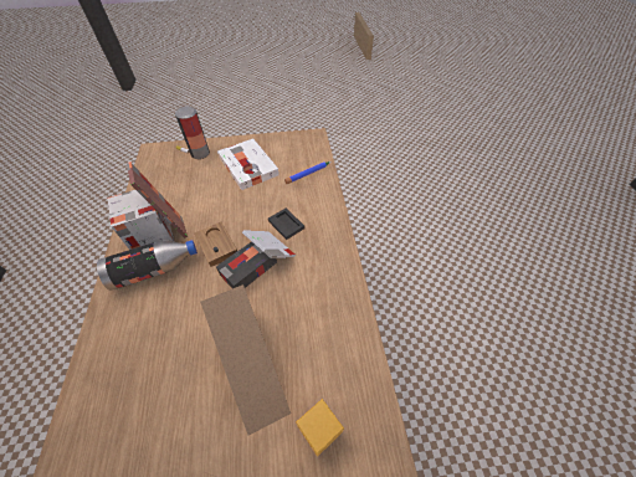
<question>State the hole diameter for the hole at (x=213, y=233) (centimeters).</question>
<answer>3.2 centimeters.</answer>
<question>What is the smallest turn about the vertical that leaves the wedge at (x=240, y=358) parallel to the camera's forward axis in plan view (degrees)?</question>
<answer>25 degrees.</answer>
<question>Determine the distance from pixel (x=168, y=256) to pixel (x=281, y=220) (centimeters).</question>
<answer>25.6 centimeters.</answer>
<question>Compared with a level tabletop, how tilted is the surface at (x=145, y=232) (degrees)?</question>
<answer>90 degrees.</answer>
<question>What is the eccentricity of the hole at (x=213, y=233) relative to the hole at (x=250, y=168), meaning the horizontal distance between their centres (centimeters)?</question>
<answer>22.0 centimeters.</answer>
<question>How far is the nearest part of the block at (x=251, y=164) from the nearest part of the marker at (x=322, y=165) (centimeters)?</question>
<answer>3.2 centimeters.</answer>
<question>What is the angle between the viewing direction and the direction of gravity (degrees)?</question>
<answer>38 degrees.</answer>
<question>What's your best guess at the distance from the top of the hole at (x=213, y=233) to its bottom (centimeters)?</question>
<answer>0.8 centimeters.</answer>
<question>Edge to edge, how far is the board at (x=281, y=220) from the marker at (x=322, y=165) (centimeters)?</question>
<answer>8.9 centimeters.</answer>
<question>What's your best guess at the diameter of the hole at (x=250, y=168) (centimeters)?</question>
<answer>4.4 centimeters.</answer>
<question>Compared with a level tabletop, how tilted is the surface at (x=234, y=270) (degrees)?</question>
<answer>0 degrees.</answer>
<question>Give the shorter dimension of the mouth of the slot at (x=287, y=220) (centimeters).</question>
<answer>2.7 centimeters.</answer>
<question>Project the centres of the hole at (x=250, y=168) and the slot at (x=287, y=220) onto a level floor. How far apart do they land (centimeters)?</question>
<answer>20.1 centimeters.</answer>
